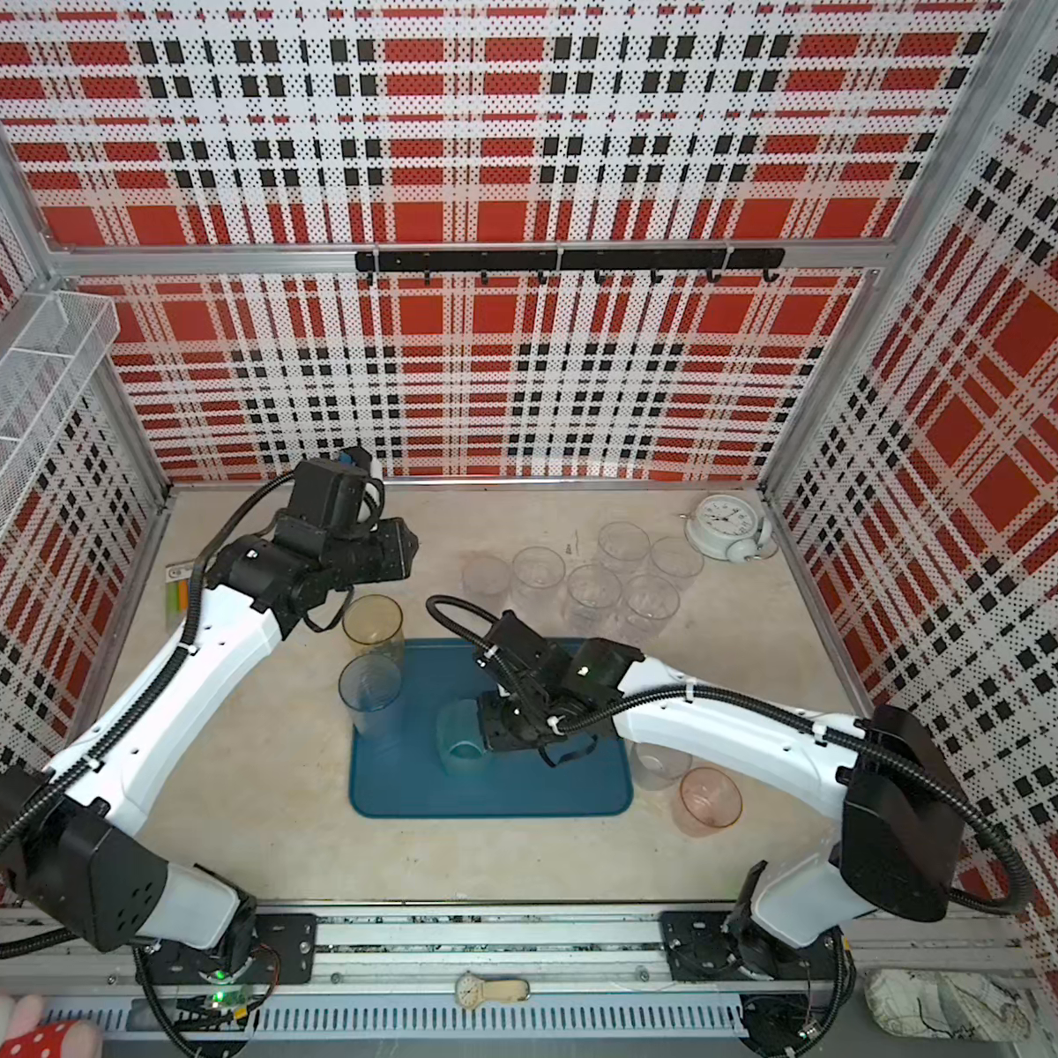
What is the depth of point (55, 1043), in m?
0.646
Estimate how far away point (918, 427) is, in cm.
89.7
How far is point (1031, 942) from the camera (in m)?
0.735
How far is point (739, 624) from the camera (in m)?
1.036
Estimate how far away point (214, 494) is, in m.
1.265
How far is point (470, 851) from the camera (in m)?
0.820
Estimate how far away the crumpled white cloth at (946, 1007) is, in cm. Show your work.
Edges: (864, 1007), (1028, 1007)
Physical span ≈ 16.8 cm
Span in pixels = 1028 - 864 = 164 px
Focal length ≈ 650 px
Depth = focal length · physical span / span in pixels = 650 · 16.8 / 164 = 66.6 cm
